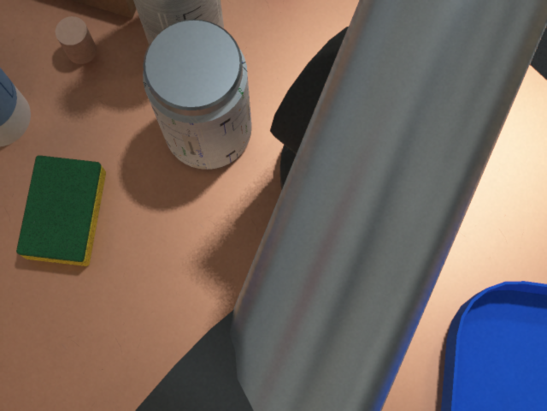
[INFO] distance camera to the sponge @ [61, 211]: 668 millimeters.
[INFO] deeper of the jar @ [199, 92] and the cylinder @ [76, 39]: The cylinder.
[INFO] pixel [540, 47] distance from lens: 1476 millimeters.
